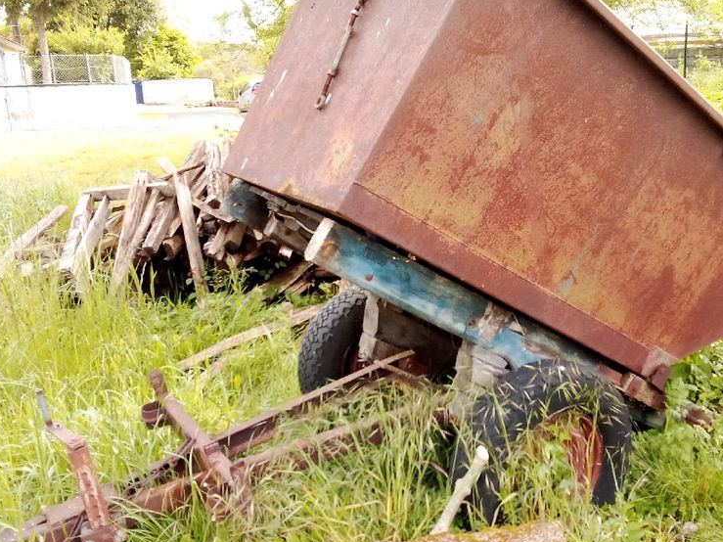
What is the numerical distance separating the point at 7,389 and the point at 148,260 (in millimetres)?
1945

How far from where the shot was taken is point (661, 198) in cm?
263

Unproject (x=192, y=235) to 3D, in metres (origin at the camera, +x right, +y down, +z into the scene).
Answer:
(-1.40, -0.30, 5.72)

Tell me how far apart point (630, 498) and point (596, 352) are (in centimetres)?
71

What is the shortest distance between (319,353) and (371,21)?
6.11 ft

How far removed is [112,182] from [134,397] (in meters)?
5.95

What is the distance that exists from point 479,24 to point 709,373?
2.94 m

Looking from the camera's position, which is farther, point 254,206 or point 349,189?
point 254,206

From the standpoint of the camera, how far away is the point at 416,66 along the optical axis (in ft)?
7.26

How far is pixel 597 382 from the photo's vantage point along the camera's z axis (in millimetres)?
2673

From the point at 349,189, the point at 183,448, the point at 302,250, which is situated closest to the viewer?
the point at 349,189

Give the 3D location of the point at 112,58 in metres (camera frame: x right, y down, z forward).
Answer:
(-9.69, -8.34, 27.23)

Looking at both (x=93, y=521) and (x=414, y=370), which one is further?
(x=414, y=370)

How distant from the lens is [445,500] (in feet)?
9.07

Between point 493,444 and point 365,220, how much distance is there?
1043 mm

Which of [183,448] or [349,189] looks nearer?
[349,189]

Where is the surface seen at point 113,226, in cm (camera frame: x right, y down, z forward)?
(-223, -40, 626)

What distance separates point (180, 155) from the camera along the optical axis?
41.0 ft

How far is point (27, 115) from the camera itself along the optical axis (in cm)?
2174

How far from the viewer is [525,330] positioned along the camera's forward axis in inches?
108

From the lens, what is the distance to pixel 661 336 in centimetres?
289

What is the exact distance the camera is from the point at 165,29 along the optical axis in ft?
123

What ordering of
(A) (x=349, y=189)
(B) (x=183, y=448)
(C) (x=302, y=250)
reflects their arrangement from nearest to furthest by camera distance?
(A) (x=349, y=189), (B) (x=183, y=448), (C) (x=302, y=250)
